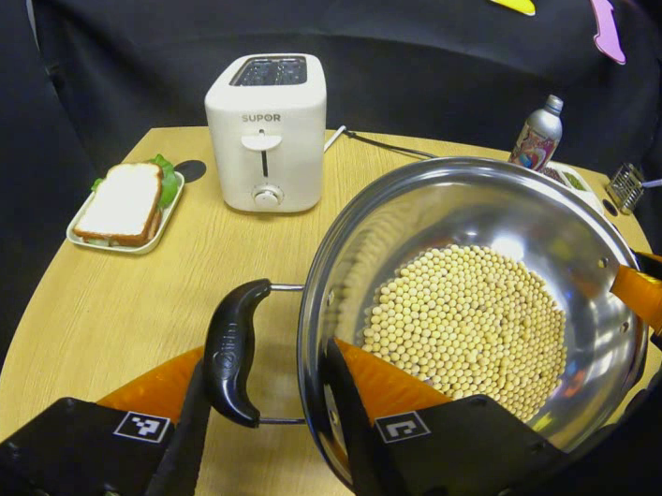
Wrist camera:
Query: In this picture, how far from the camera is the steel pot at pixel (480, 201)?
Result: 21.9 cm
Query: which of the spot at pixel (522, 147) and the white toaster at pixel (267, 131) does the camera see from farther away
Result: The spot at pixel (522, 147)
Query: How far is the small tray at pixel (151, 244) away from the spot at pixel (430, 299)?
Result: 27.7 cm
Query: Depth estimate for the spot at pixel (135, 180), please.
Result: 30.1 cm
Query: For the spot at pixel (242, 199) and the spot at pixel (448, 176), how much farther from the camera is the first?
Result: 12.0 cm
